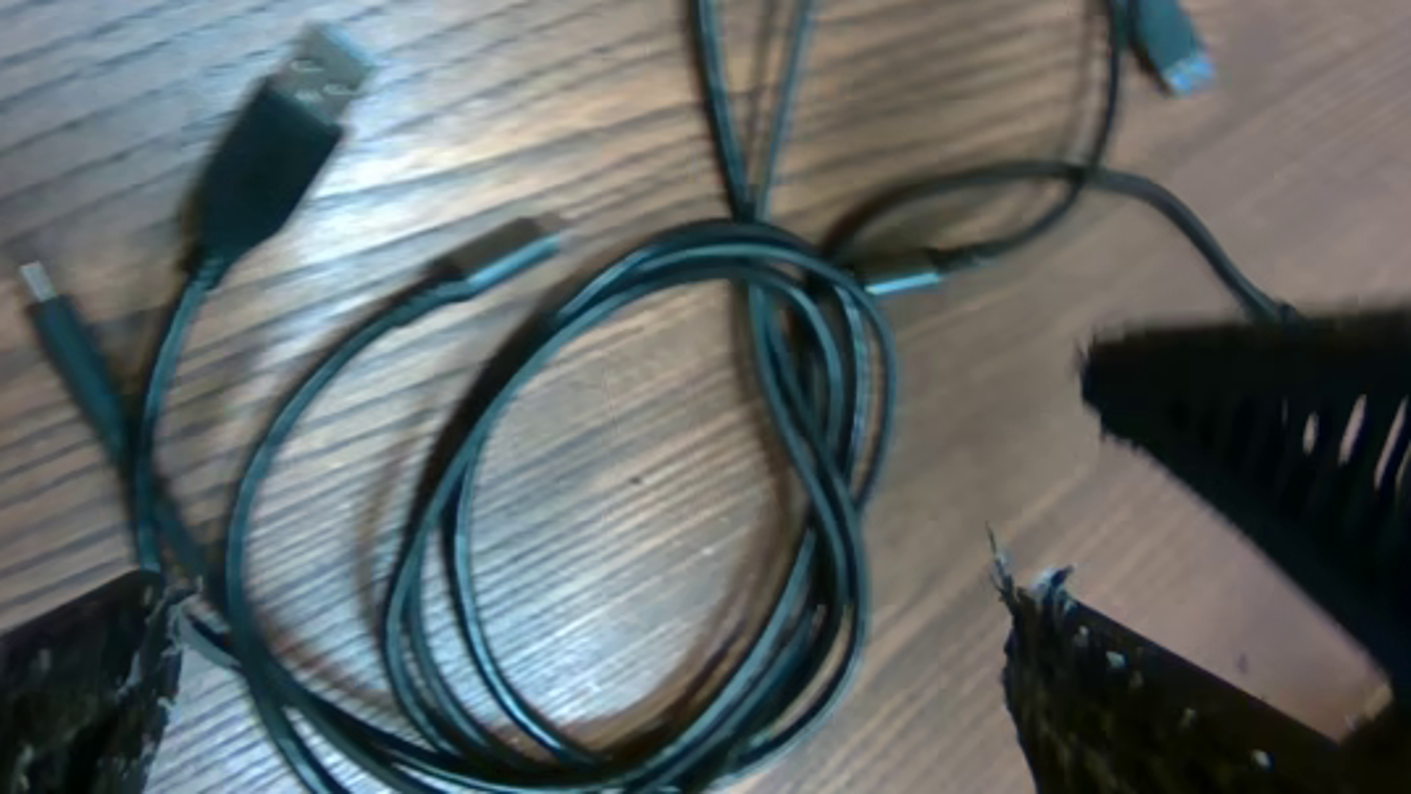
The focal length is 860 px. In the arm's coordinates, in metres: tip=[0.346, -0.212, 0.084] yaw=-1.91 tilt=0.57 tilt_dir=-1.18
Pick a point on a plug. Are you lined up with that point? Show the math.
Plug: at (282, 138)
Where the gripper would land: (408, 444)
Offset right in the image ≈ -0.024 m
Offset up in the image ≈ 0.059 m
Image right, in the arm's axes = (cos(yaw), sin(yaw)) = (cos(-1.91), sin(-1.91)) = (-0.333, -0.943)
Image up, in the arm's axes = (-sin(yaw), cos(yaw)) = (0.943, -0.333)
Move = offset right × image right + offset up × image up = -0.024 × (-0.333, -0.943) + 0.059 × (0.943, -0.333) = (0.064, 0.003) m
Goal = tip + move = (0.346, -0.212) + (0.064, 0.003) = (0.410, -0.209) m
Distance to move = √(0.064² + 0.003²) = 0.064 m
Lined up (within 0.02 m)? 0.064 ≥ 0.02, so no
